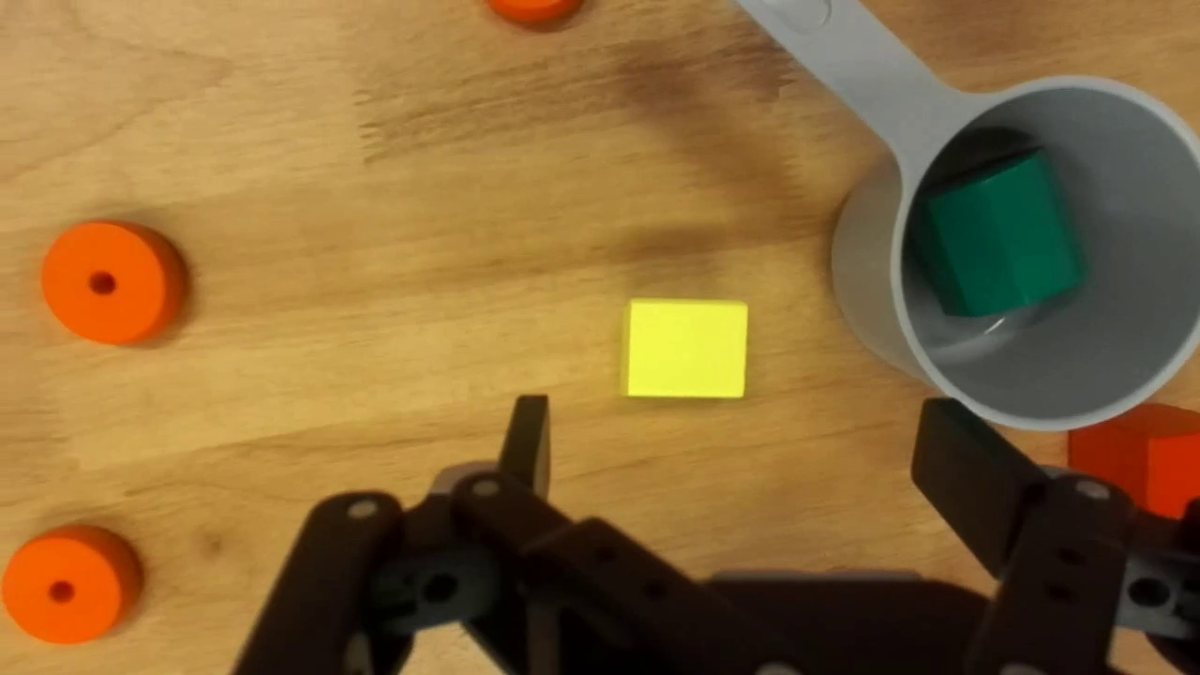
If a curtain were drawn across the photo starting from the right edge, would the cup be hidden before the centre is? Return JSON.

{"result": "yes"}

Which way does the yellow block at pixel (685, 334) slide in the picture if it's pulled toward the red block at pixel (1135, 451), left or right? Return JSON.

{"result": "right"}

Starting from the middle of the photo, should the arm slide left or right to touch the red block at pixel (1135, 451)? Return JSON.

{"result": "right"}

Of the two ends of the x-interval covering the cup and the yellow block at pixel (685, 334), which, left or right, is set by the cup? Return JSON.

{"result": "right"}

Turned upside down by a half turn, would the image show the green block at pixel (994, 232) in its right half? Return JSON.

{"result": "no"}

